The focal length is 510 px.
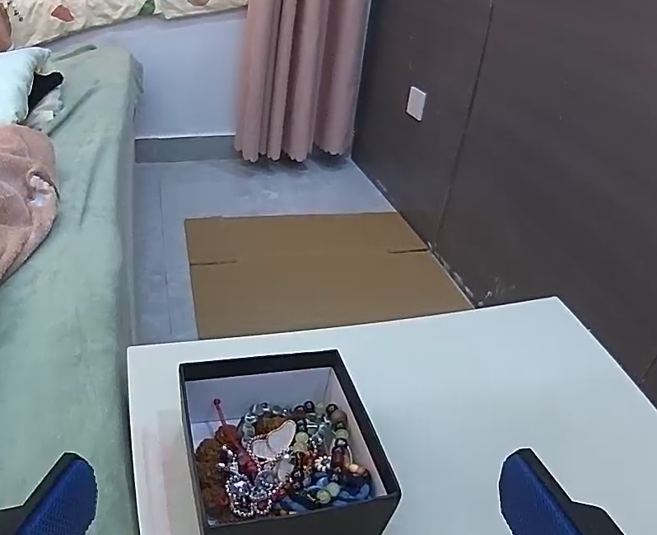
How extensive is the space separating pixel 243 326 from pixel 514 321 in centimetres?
73.1

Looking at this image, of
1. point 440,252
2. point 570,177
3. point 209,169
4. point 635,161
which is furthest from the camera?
point 209,169

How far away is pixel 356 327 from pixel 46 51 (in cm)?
96.3

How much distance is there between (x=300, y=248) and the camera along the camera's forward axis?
1.407 m

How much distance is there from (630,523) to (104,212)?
642mm

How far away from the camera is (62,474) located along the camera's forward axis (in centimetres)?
8.7

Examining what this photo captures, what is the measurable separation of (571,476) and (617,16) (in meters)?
0.835

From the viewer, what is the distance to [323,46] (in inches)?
64.13

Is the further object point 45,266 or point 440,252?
point 440,252

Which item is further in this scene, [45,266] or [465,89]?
[465,89]

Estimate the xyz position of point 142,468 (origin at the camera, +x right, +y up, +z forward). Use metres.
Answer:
(-0.120, -0.129, 0.293)

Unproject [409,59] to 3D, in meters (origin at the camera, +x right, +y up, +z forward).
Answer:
(0.262, 0.661, 1.502)

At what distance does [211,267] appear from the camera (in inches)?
50.21

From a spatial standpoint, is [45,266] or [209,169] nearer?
[45,266]

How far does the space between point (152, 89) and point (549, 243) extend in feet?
4.524

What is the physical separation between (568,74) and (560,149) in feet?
0.525

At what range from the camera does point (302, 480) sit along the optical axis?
0.270 meters

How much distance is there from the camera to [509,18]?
104.1cm

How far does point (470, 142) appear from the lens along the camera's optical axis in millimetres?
1254

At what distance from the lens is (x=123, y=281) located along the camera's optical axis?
1.663 feet

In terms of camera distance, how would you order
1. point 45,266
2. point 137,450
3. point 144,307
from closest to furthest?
1. point 137,450
2. point 45,266
3. point 144,307

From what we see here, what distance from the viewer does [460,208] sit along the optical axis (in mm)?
1325

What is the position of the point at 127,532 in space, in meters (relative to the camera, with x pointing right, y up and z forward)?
(-0.122, -0.160, 0.260)
